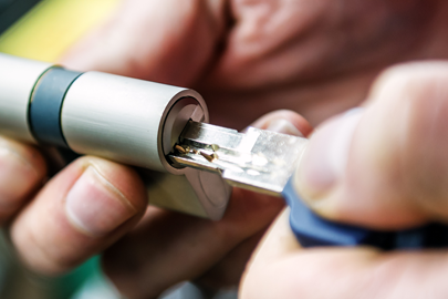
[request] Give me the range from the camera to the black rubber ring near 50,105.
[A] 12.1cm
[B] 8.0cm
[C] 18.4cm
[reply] C
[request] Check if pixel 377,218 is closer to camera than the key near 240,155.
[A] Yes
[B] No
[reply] A
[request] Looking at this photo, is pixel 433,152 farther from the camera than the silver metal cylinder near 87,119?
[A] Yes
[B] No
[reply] B
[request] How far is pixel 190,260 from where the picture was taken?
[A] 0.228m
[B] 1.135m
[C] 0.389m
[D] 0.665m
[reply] A
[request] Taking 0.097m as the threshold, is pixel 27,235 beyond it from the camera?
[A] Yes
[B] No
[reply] A
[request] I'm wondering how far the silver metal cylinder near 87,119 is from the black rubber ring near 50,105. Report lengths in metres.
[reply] 0.010m
